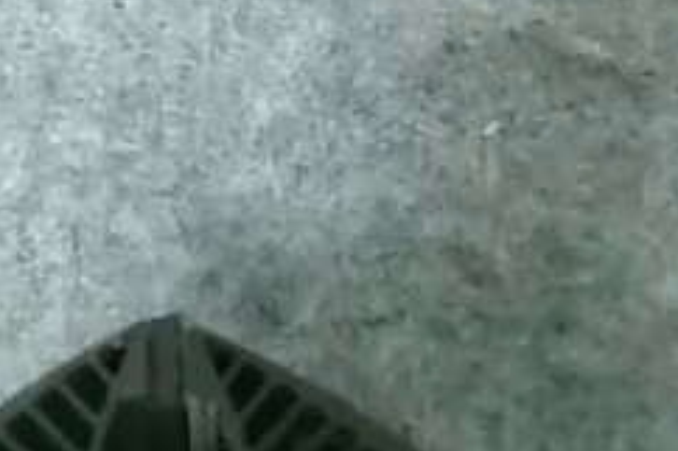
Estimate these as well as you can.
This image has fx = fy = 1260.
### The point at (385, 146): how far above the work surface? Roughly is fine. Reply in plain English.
The point at (385, 146) is 0 millimeters above the work surface.

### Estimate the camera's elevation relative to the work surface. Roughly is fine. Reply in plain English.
The lens's height over the work surface is 160 millimeters.

